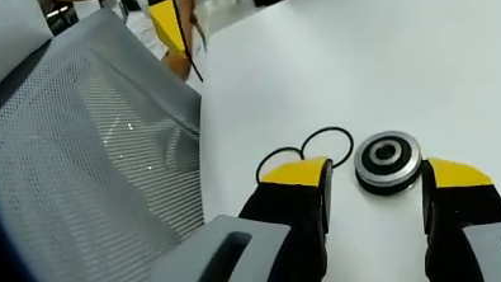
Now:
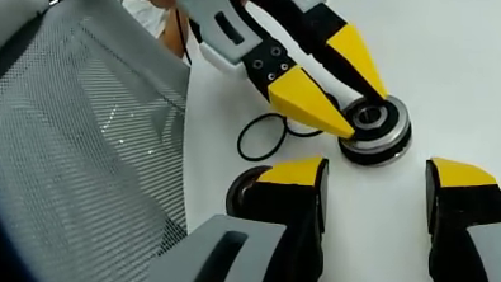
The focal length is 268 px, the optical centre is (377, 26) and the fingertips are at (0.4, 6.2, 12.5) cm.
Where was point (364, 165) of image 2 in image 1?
[378, 196]
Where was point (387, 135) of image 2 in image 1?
[400, 170]
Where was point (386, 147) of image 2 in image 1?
[399, 181]
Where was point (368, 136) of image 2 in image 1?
[383, 171]
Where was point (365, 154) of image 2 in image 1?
[380, 186]
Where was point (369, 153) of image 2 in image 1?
[383, 185]
